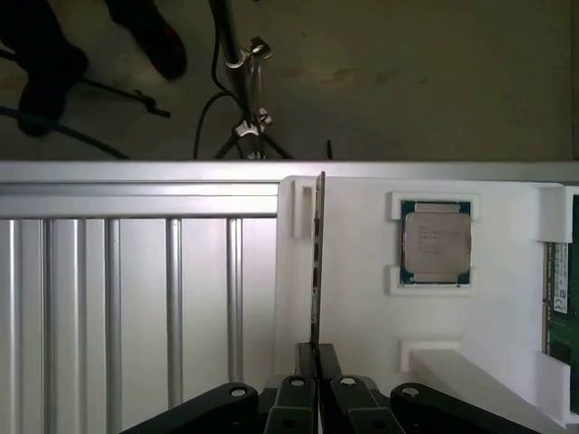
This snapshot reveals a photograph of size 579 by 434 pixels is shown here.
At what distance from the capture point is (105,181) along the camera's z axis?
0.229 m

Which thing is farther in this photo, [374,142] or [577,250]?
[374,142]

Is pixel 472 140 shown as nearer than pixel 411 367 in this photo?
No

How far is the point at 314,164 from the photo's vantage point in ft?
0.772

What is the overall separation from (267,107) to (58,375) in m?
0.989

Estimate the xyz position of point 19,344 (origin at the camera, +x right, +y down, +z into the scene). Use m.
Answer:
(-0.172, 0.079, 0.225)

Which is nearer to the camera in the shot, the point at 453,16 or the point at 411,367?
the point at 411,367

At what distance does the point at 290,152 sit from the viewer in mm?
1094

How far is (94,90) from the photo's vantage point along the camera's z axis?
3.553 feet

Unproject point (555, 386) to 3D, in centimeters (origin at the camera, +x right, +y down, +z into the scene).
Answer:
(16.6, 10.3, 22.0)

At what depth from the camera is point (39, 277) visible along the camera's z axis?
226 mm

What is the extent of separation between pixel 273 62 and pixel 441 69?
1.765ft

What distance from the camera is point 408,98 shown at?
1.124 meters

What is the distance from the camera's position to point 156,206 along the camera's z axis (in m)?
0.231

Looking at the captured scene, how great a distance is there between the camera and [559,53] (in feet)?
3.810

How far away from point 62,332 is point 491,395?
0.248m

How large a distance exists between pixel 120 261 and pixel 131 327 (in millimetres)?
43
